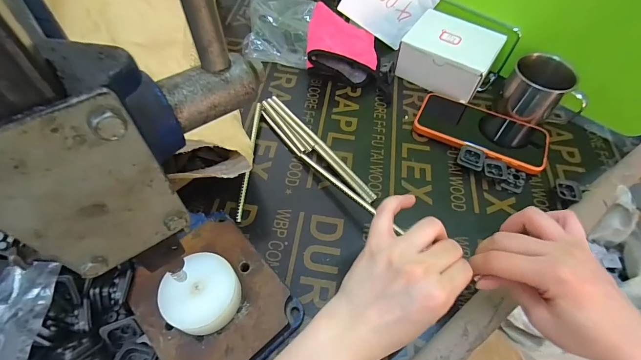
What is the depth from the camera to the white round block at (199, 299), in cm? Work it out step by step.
Edge pixels: (157, 293), (241, 293)
Real size across the line of sight ~ 6.9 cm
Size in the image = 241 - 157 = 84 px
Focal length ~ 320 px
Depth = focal length * real size / size in the image = 320 * 6.9 / 84 = 26.3 cm
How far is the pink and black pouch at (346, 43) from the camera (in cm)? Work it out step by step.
Edge pixels: (322, 1), (322, 74)
Real size across the line of sight ~ 10.9 cm
Size in the image = 74 - 1 = 73 px
Depth = focal length * real size / size in the image = 320 * 10.9 / 73 = 47.8 cm
